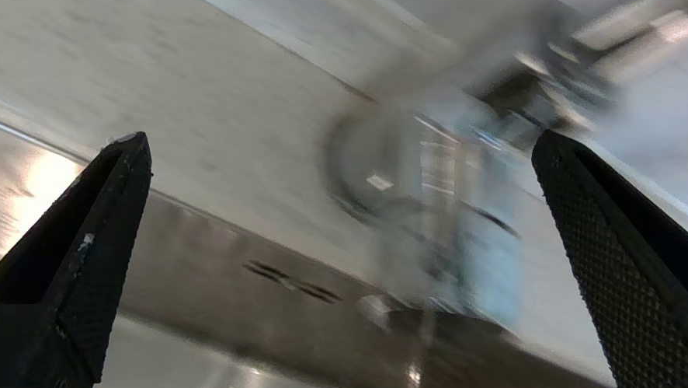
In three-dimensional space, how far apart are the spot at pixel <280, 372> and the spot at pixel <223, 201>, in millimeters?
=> The distance is about 258 mm.
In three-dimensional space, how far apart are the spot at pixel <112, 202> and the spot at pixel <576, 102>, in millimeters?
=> The distance is about 142 mm.
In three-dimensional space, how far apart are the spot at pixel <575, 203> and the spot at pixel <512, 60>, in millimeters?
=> The distance is about 68 mm.
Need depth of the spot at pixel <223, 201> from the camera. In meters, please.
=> I'd estimate 0.230 m.
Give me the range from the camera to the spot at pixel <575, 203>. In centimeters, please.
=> The depth is 11.1 cm.
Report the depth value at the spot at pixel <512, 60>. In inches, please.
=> Somewhere near 6.4 in.
